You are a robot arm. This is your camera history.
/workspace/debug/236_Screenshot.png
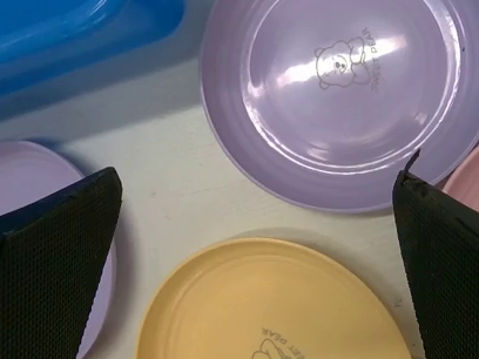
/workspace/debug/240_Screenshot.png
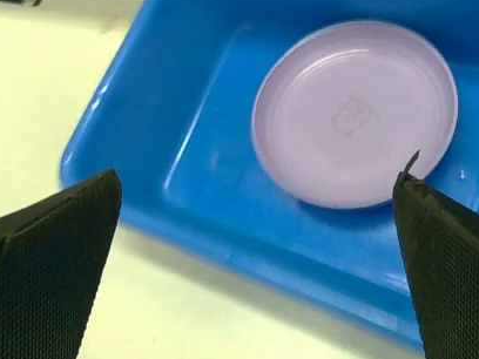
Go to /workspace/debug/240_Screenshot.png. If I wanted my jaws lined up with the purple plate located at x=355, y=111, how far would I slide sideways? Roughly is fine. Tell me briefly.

3 in to the right or so.

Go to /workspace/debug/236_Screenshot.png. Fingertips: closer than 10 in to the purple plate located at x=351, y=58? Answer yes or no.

yes

